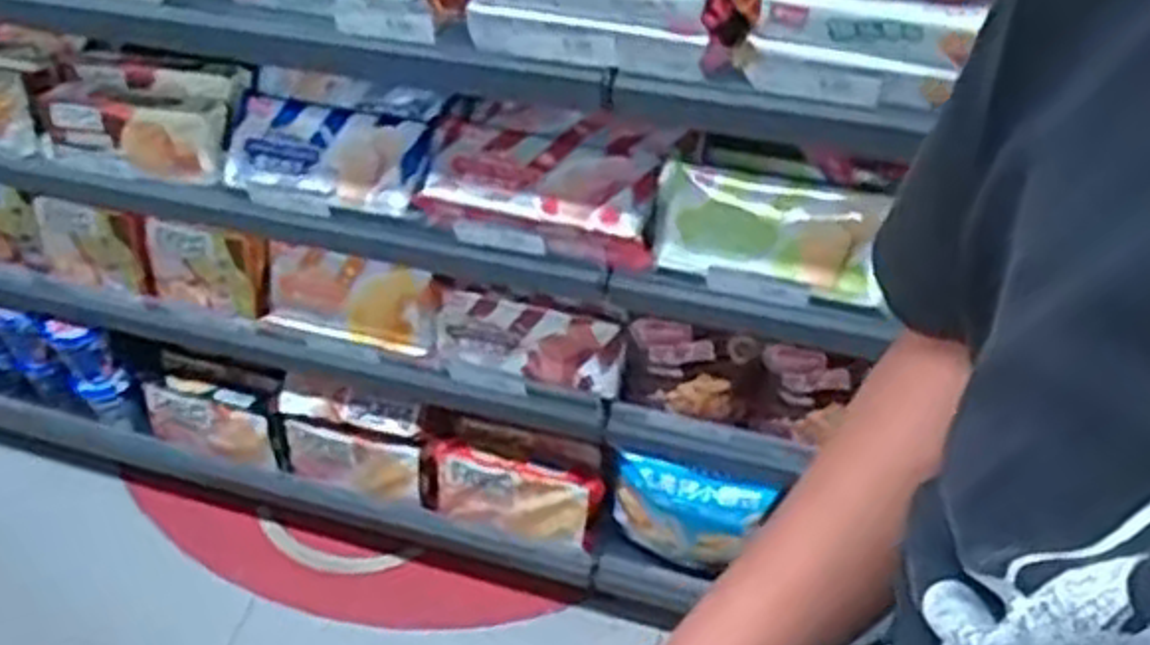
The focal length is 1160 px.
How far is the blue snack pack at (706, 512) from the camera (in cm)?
146.1
